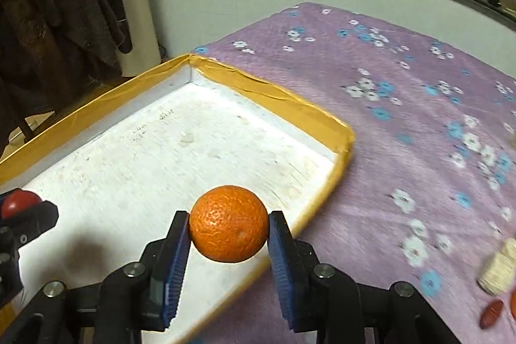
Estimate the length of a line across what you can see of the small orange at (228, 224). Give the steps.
Real span ≈ 3.2 cm
Endpoints: (228, 185), (228, 262)
Span in pixels = 262 − 185 = 77 px
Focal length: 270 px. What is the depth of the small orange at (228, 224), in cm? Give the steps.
Distance = focal length × real span / span in pixels = 270 × 3.2 / 77 = 11.2 cm
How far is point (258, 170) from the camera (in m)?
0.229
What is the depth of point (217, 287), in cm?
16.2
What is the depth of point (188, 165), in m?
0.237
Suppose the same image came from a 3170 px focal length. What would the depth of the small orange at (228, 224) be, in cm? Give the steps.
Distance = focal length × real span / span in pixels = 3170 × 3.2 / 77 = 131.7 cm
